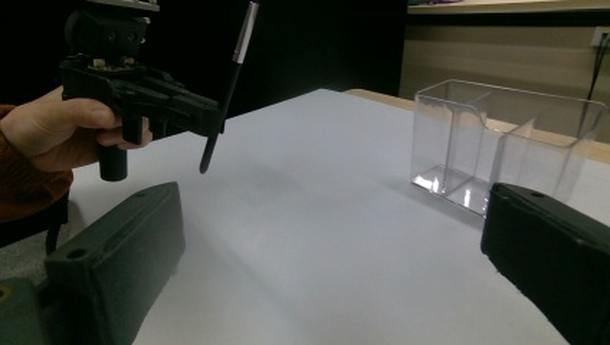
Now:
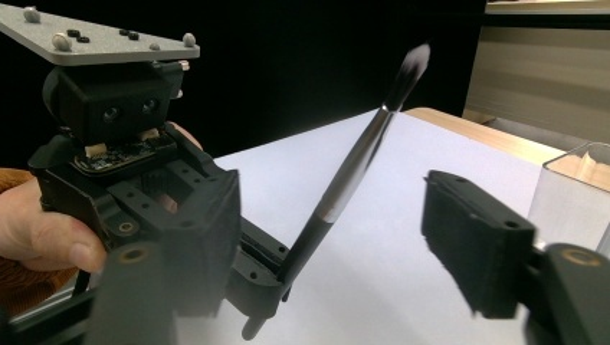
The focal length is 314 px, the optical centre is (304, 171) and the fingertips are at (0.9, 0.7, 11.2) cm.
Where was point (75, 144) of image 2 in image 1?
[85, 60]
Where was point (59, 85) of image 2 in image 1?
[81, 18]
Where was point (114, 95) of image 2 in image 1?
[115, 24]
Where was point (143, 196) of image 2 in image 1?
[134, 85]
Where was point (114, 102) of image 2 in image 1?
[115, 29]
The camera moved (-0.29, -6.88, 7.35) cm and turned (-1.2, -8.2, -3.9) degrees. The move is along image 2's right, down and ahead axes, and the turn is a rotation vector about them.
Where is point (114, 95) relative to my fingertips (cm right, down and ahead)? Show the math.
In image 1: (115, 24)
Lens distortion: small
Without the rotation = (115, 24) rotated by (1.2, 8.2, 3.9) degrees = (180, 16)
Disparity in y = 16 - 95 = -79 px
Pixels from centre = 16 - 171 = -155 px
Depth = (focal length * move down - pixels from centre * move ahead) / disparity = (314 * (-6.88) - (-155) * 7.35) / (-79) = (-2160.32 - (-1139.25)) / (-79) = -1021.07 / (-79) = 12.9 cm
Right of the camera = (x - centre x) * depth / focal length = (114 - 304) * 12.9 / 314 = -7.8 cm
Down from the camera = (y - centre y) * depth / focal length = (95 - 171) * 12.9 / 314 = -3.1 cm
From the fingertips = (right, down, depth) - fingertips = (-7.8, -3.1, 12.9) - (0.9, 0.7, 11.2) = (-8.7, -3.8, 1.7) cm
Would closing now pinch that exact spot? no
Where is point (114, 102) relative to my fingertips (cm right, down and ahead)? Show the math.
In image 1: (115, 29)
Lens distortion: small
Without the rotation = (115, 29) rotated by (1.2, 8.2, 3.9) degrees = (180, 21)
Disparity in y = 21 - 102 = -81 px
Pixels from centre = 21 - 171 = -150 px
Depth = (focal length * move down - pixels from centre * move ahead) / disparity = (314 * (-6.88) - (-150) * 7.35) / (-81) = (-2160.32 - (-1102.5)) / (-81) = -1057.82 / (-81) = 13.1 cm
Right of the camera = (x - centre x) * depth / focal length = (114 - 304) * 13.1 / 314 = -7.9 cm
Down from the camera = (y - centre y) * depth / focal length = (102 - 171) * 13.1 / 314 = -2.9 cm
From the fingertips = (right, down, depth) - fingertips = (-7.9, -2.9, 13.1) - (0.9, 0.7, 11.2) = (-8.8, -3.6, 1.9) cm
Would closing now pinch that exact spot? no
